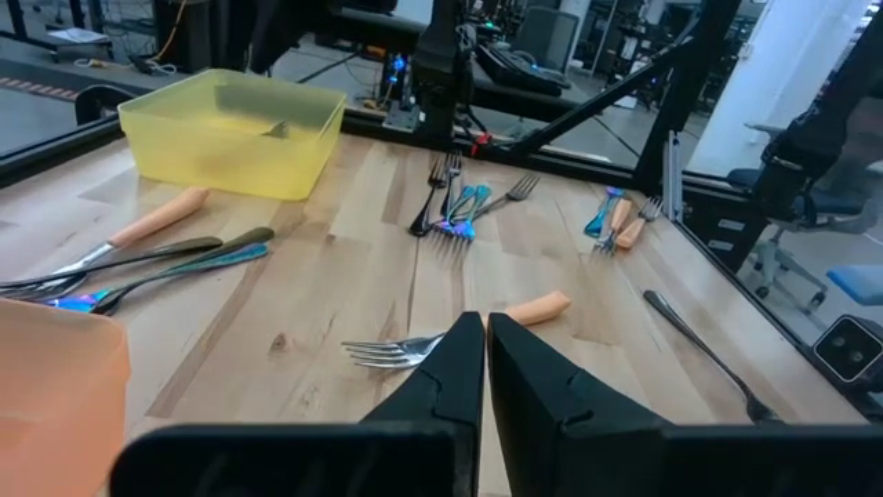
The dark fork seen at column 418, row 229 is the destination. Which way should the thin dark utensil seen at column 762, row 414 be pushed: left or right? left
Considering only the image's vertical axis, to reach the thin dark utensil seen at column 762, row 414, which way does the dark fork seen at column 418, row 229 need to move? down
